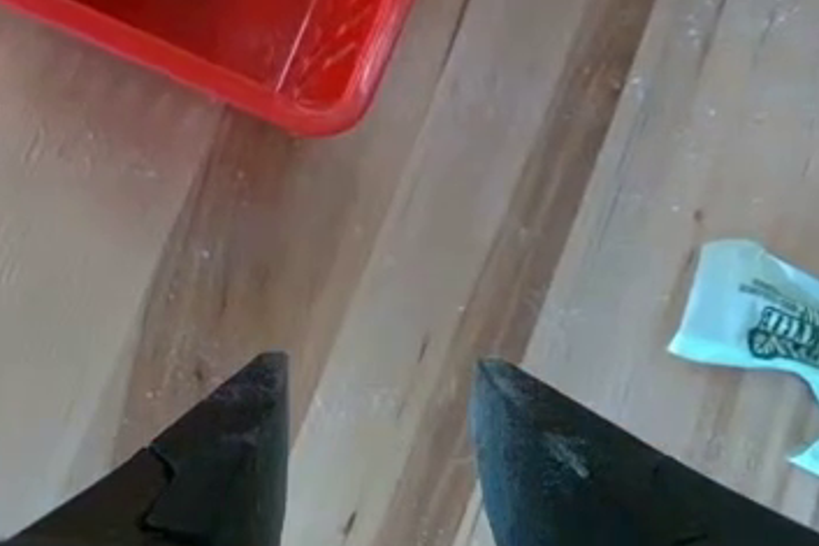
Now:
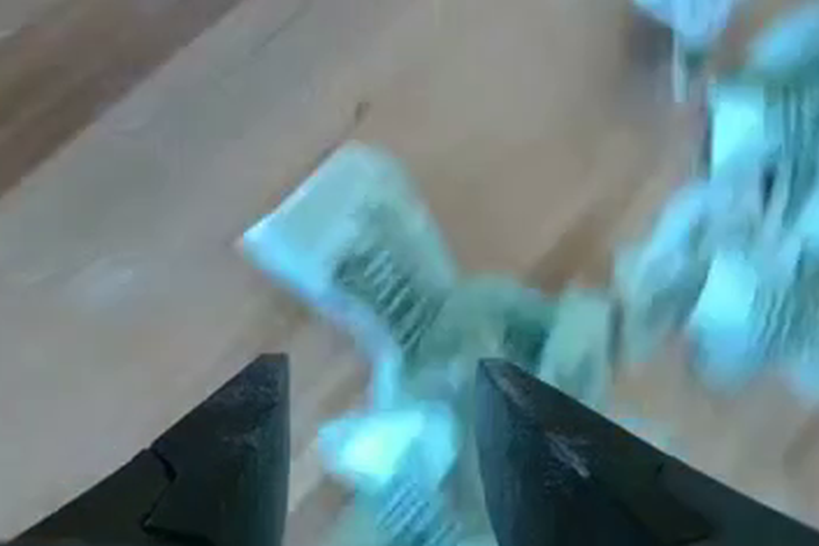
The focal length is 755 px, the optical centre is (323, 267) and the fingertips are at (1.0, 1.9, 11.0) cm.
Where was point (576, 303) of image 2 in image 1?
out of view
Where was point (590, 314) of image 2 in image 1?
out of view
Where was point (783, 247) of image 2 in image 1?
out of view
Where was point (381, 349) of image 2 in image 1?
[812, 377]
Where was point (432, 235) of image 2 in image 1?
[804, 276]
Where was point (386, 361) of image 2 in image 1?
out of view
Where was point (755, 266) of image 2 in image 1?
out of view
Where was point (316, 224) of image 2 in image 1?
[715, 315]
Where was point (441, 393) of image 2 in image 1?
out of view
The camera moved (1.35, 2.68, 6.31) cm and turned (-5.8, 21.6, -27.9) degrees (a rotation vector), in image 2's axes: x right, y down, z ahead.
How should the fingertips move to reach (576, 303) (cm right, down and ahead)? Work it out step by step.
In image 1: out of view, so can't triangulate
Depth: about 17.5 cm
Right of the camera = (x - centre x) * depth / focal length = (576 - 323) * 17.5 / 755 = 5.9 cm
Down from the camera = (y - centre y) * depth / focal length = (303 - 267) * 17.5 / 755 = 0.8 cm
Offset = (right, down, depth) - fingertips = (5.9, 0.8, 17.5) - (1.0, 1.9, 11.0) = (4.9, -1.1, 6.5) cm
Would closing now pinch that exact spot? no
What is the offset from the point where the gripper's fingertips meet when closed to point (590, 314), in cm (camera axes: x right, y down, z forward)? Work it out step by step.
In image 1: out of view, so can't triangulate
Depth: about 17.9 cm
Right of the camera = (x - centre x) * depth / focal length = (590 - 323) * 17.9 / 755 = 6.3 cm
Down from the camera = (y - centre y) * depth / focal length = (314 - 267) * 17.9 / 755 = 1.1 cm
Offset = (right, down, depth) - fingertips = (6.3, 1.1, 17.9) - (1.0, 1.9, 11.0) = (5.3, -0.8, 6.9) cm
Would closing now pinch that exact spot? no
